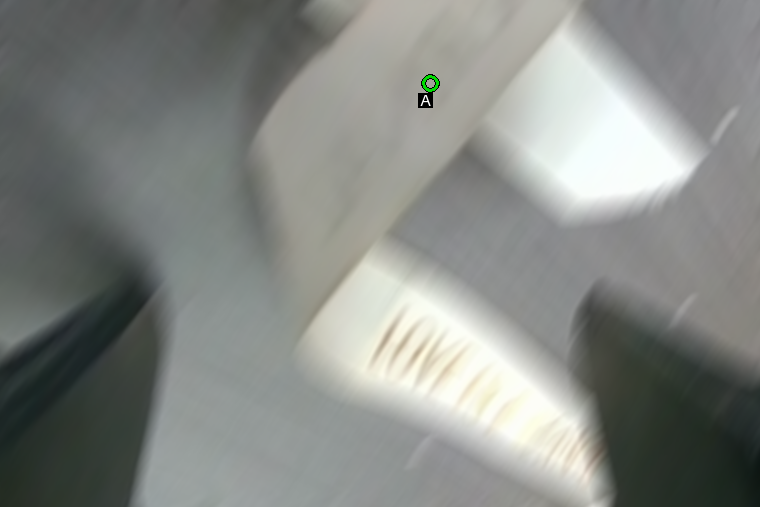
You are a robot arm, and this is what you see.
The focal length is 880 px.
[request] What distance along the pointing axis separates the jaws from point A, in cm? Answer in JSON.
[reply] {"result_cm": 0.6}
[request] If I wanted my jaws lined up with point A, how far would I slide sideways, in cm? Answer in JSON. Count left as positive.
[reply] {"left_cm": -0.9}
